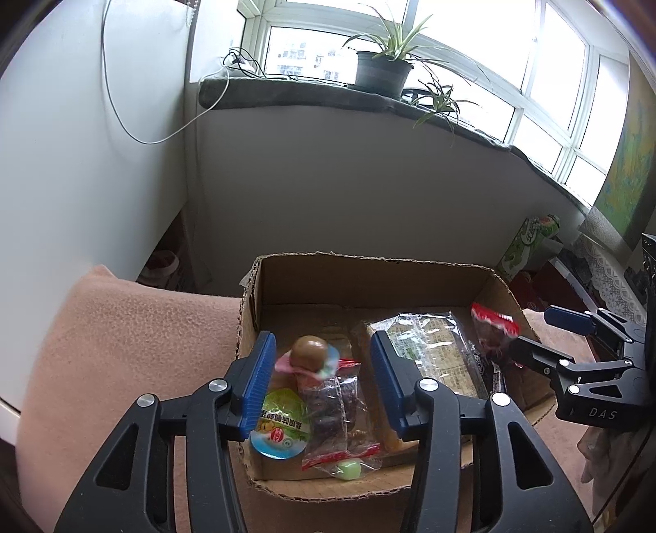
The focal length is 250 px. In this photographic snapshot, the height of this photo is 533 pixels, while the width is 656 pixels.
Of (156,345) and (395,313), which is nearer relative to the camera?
(156,345)

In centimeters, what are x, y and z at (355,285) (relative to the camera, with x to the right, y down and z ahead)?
(2.9, 1.1, 22.6)

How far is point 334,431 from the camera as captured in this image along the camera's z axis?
0.138m

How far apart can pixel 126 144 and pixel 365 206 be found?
1.879 ft

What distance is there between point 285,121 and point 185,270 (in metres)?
0.513

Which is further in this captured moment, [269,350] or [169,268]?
[169,268]

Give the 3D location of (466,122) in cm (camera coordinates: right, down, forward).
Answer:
(85.5, -90.5, 113.5)

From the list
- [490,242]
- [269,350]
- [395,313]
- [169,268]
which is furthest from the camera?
[490,242]

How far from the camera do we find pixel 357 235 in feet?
2.348

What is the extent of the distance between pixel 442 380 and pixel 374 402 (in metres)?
0.053

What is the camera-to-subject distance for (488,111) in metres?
1.067

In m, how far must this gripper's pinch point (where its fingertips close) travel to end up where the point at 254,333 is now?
0.079

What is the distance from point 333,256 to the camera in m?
0.203

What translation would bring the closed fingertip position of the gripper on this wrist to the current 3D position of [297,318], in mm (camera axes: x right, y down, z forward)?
(-24, 6, 95)

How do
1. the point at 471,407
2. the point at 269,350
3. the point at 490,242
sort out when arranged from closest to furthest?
the point at 471,407 → the point at 269,350 → the point at 490,242

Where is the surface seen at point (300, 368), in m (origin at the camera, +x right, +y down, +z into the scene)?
(-0.016, 0.065, 0.164)

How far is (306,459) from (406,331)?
125mm

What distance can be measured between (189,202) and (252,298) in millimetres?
571

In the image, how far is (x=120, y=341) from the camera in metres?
0.171

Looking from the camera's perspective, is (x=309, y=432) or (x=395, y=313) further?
(x=395, y=313)

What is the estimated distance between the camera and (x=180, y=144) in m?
0.468

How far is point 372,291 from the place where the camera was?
0.770 feet

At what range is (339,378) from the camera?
0.161m

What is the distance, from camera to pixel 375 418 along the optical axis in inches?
5.93

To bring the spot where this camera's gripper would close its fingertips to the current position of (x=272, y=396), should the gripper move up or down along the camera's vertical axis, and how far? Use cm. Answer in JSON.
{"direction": "down", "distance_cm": 4.8}

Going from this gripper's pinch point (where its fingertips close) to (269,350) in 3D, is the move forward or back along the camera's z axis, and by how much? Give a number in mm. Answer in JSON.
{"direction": "back", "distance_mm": 24}

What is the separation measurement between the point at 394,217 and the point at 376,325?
54.2cm
